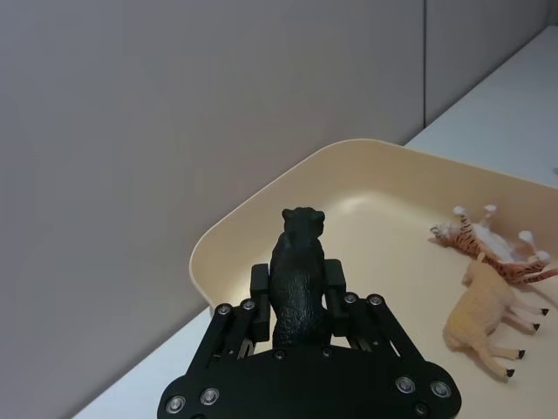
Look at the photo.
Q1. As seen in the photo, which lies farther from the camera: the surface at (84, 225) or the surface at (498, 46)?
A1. The surface at (498, 46)

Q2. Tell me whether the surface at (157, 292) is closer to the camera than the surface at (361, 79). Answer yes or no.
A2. Yes

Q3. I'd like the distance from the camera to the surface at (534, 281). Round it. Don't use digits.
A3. Twenty-eight centimetres

